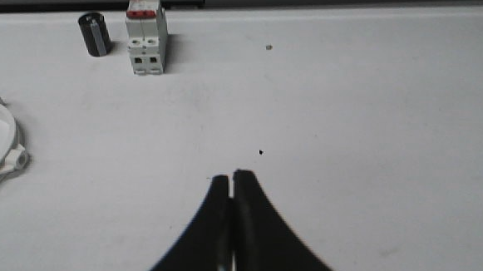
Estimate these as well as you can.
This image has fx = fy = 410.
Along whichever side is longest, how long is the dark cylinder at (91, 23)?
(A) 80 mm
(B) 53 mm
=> B
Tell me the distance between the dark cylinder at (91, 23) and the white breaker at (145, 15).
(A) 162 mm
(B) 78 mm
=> B
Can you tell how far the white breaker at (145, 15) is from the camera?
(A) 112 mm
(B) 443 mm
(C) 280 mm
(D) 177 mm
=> B
